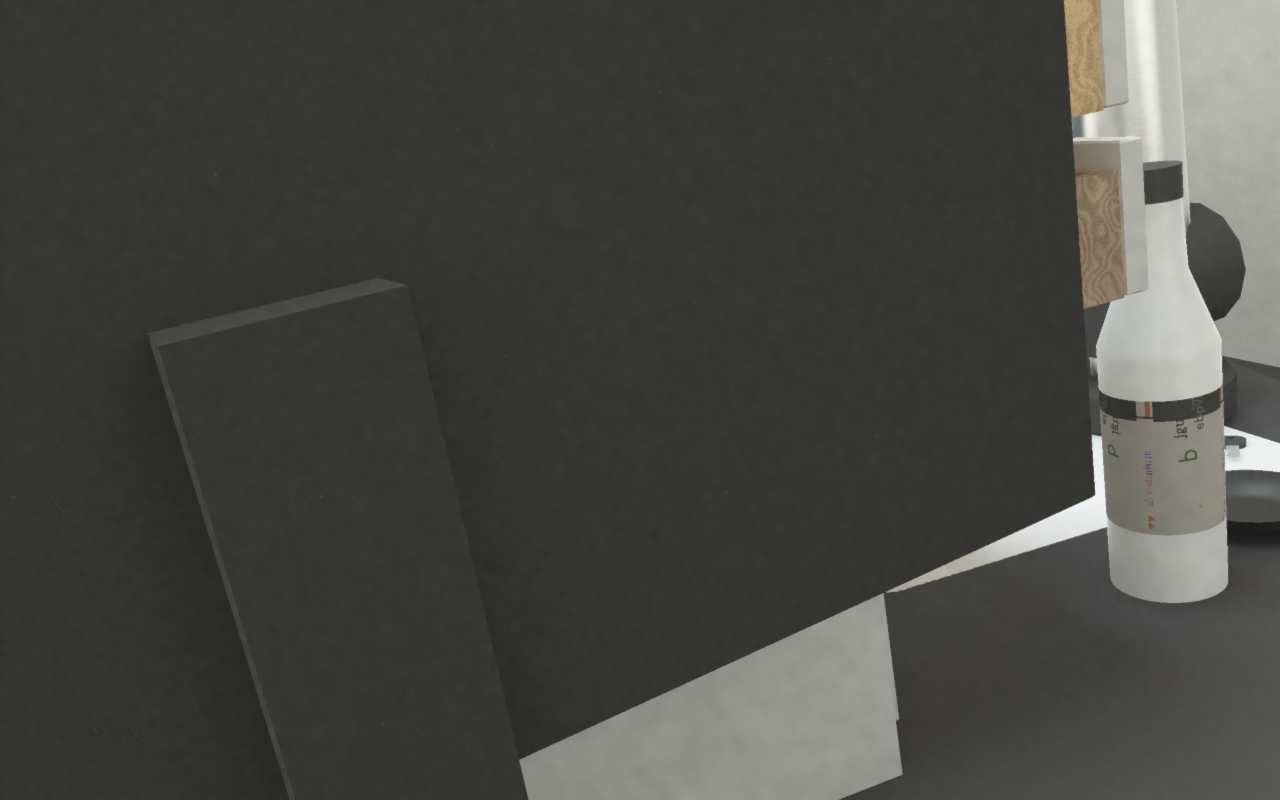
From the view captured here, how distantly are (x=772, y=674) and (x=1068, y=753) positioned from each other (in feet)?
0.473

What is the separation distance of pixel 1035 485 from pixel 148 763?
0.304m

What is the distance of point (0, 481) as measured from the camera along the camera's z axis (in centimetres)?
24.4

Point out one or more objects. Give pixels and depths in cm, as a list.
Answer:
- bottle [1164,419]: 56.4 cm

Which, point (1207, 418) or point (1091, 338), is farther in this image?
point (1091, 338)

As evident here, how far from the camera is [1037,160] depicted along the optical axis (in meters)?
0.379

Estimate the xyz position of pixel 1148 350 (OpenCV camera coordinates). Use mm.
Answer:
(259, -25, 558)

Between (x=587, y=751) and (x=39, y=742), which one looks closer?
(x=39, y=742)

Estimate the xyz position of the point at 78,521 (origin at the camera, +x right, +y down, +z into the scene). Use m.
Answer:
(-0.129, 0.028, 0.253)

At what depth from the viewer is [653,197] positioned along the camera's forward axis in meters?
0.310

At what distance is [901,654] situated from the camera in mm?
591

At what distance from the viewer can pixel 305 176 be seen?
0.264 m

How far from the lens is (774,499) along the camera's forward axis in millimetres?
348

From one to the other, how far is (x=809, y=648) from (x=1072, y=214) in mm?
203

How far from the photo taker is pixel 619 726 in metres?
0.442

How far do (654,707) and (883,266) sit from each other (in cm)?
20.4

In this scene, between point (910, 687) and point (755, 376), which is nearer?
point (755, 376)

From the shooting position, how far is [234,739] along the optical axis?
278mm
